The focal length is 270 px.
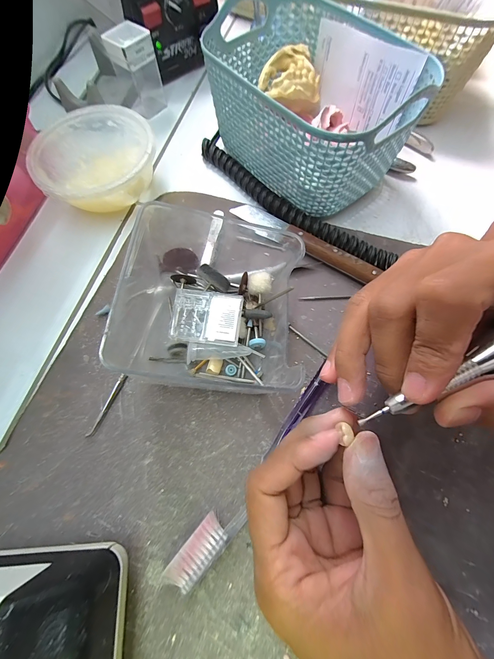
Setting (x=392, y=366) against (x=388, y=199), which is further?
(x=388, y=199)

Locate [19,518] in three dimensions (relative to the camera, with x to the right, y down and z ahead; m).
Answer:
(-0.136, 0.113, 0.161)

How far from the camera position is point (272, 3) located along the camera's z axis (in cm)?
22.1

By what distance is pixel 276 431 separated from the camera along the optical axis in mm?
180

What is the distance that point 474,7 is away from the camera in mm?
255

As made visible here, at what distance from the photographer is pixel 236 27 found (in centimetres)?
37.1

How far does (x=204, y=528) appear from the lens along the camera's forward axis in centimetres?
15.1

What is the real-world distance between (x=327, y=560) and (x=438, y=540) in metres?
0.074

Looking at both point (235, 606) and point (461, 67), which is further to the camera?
point (461, 67)

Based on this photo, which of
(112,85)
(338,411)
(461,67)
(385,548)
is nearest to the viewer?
(385,548)

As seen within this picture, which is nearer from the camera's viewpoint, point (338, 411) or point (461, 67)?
point (338, 411)

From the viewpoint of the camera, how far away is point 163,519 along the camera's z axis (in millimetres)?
161

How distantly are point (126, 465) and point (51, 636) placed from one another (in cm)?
7.7

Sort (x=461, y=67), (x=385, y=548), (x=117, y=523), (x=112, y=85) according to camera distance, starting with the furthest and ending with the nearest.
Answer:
1. (x=112, y=85)
2. (x=461, y=67)
3. (x=117, y=523)
4. (x=385, y=548)

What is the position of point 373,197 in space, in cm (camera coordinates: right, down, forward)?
(12.0, -12.5, 25.5)

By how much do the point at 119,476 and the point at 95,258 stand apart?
0.175 m

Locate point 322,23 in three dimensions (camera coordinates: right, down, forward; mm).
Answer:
(64, -260, 229)

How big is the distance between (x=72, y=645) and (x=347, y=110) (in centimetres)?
39.0

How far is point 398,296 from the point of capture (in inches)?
4.44

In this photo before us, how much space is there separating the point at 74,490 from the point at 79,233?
0.665 feet

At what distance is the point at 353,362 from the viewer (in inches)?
4.97

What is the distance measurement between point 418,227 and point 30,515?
35.9 centimetres

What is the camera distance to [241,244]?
23.9cm
